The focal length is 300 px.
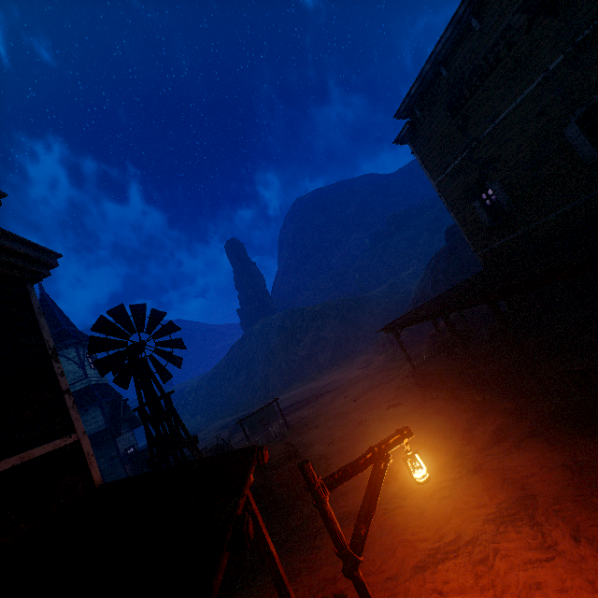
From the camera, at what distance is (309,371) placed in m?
45.8

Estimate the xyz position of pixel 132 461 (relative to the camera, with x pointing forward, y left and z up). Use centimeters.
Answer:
(2386, 1331, -1294)

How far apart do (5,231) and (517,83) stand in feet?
47.4

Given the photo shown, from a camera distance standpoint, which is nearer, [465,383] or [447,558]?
[447,558]

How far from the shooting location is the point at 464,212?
13.8 metres

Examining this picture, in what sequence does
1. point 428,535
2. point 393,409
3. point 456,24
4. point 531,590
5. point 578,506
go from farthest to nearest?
point 393,409 > point 456,24 > point 428,535 > point 578,506 > point 531,590

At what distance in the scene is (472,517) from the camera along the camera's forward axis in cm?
633

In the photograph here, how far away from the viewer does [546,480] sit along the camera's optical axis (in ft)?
20.7

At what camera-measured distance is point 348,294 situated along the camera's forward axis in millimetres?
70062

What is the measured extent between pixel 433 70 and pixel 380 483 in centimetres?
1518

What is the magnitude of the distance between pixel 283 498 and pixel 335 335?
37.2 metres

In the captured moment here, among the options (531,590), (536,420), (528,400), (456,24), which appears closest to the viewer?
(531,590)

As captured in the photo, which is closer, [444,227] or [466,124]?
[466,124]

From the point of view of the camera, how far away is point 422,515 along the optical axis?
23.2 feet

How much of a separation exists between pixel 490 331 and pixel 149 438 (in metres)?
14.7

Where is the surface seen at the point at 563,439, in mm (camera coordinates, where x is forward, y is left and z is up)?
(7230, -6406, -3401)

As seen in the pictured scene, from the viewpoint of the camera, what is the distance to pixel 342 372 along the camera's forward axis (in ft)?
116

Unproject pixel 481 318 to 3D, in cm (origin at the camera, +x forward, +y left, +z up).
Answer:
(2119, -1294, -136)

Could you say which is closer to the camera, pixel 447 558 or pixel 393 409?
pixel 447 558

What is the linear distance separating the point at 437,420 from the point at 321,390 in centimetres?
1983

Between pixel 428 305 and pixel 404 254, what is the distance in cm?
6040

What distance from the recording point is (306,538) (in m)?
8.34

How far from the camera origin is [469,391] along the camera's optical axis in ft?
40.5
